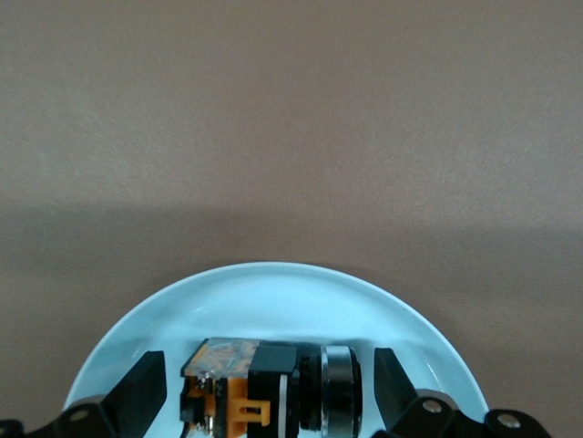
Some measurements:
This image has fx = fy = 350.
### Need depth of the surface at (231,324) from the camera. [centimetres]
Somewhere near 15.8 cm.

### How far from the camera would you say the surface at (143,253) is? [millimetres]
The depth is 161 mm.

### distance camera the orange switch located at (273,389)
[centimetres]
Roughly 12.5 cm from the viewpoint.

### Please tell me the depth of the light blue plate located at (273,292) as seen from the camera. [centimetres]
Depth: 15.5 cm.

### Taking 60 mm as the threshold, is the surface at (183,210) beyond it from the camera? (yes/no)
yes

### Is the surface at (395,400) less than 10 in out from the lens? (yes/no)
yes

